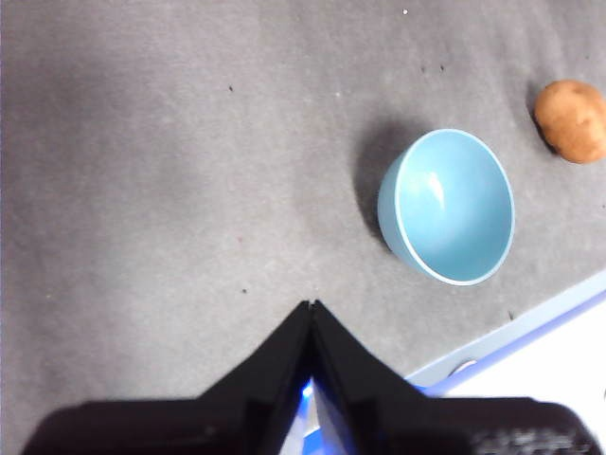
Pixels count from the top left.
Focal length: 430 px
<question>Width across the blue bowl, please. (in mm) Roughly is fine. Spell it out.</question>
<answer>one hundred nineteen millimetres</answer>
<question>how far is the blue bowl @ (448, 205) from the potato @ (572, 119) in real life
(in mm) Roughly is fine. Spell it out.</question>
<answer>one hundred seventy-three millimetres</answer>
